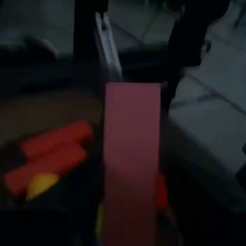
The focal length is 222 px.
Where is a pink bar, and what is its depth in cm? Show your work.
Location: (132, 157)
Endpoints: (104, 163), (158, 165)
Size in pixels = sqrt((158 - 104)^2 + (165 - 163)^2) = 54 px
Real size ≈ 2.2 cm
Depth = focal length * real size / size in pixels = 222 * 2.2 / 54 = 9.0 cm
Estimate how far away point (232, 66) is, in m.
2.936
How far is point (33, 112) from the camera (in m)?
0.228
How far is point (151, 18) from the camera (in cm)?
337.5
